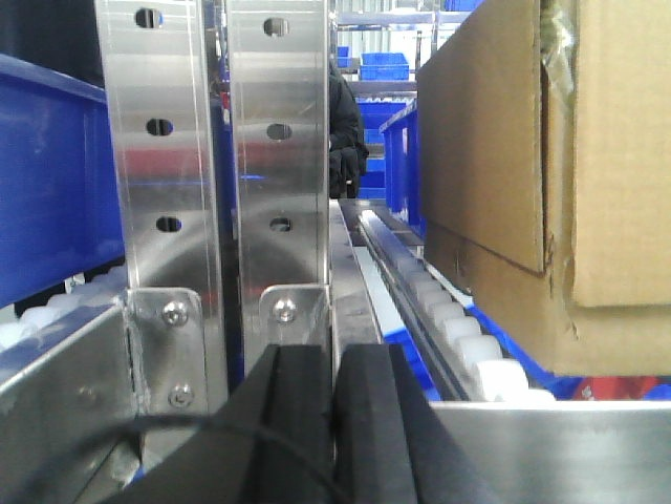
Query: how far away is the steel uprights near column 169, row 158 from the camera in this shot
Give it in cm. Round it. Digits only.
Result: 26
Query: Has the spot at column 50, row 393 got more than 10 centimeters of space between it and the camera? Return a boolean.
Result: true
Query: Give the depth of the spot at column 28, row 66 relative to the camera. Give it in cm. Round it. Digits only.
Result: 37
